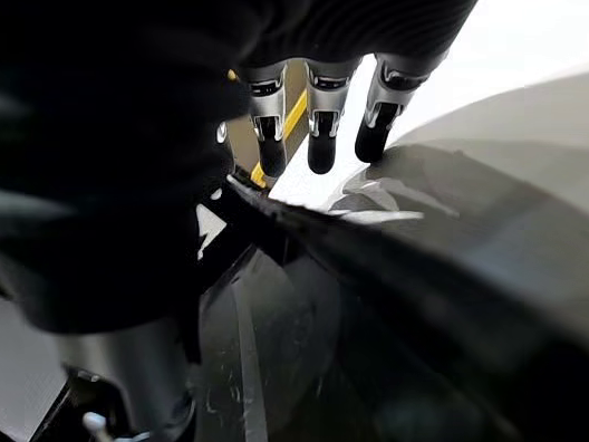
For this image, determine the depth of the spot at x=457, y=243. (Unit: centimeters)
10.3 cm
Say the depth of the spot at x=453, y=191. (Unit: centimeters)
11.3 cm
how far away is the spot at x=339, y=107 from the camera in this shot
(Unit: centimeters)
12.5 cm
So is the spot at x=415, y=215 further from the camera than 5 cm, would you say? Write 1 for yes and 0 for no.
1
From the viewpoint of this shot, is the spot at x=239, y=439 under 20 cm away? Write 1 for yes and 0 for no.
1
